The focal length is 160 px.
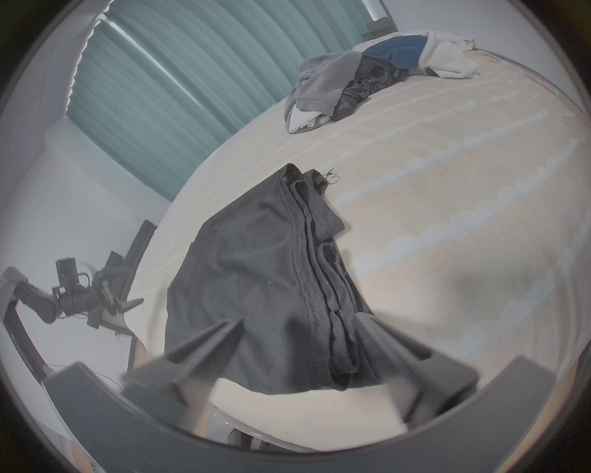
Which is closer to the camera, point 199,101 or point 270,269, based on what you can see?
point 270,269

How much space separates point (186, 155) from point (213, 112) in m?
0.672

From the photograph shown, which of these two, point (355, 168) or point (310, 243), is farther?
point (355, 168)

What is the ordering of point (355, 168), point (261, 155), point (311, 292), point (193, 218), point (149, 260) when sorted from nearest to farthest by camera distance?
point (311, 292)
point (355, 168)
point (261, 155)
point (193, 218)
point (149, 260)

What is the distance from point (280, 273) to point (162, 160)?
244.1 centimetres

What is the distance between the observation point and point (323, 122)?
0.289m

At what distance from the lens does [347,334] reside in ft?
0.335

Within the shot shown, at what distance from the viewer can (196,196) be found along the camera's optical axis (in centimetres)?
58.5

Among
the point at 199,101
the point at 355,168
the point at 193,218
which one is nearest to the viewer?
the point at 355,168

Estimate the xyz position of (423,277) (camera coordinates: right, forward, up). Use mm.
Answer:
(86, 88, -27)

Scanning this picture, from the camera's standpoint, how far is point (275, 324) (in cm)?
12.8

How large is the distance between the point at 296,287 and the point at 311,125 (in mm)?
326

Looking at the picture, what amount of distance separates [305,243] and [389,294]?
2.97 inches

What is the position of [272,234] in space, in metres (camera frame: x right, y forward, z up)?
(-0.024, 0.165, 0.002)

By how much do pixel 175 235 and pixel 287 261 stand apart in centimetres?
55.4

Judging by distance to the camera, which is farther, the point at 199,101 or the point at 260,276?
the point at 199,101

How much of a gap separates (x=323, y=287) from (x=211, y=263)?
5.82 inches

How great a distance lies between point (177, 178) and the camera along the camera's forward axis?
1833mm

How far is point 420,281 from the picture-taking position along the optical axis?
0.290 ft

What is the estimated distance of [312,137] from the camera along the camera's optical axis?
0.920 ft

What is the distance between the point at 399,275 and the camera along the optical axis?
99 mm

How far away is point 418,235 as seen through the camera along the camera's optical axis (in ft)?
0.339

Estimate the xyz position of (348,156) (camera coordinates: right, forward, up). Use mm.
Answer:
(71, 193, 106)
